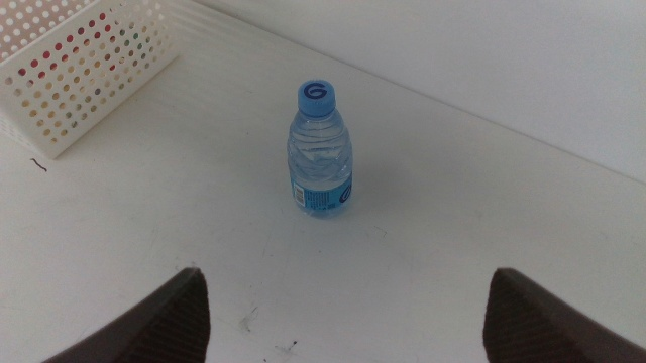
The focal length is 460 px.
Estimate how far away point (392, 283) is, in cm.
44.8
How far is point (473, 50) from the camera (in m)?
0.525
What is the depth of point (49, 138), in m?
0.522
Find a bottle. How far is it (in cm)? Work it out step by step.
Location: (319, 146)
Endpoints: (288, 148), (351, 148)
Size in pixels = 351 - 288 = 63 px
Real size: about 6.0 cm
Distance = focal length * real size / size in pixels = 460 * 6.0 / 63 = 43.8 cm
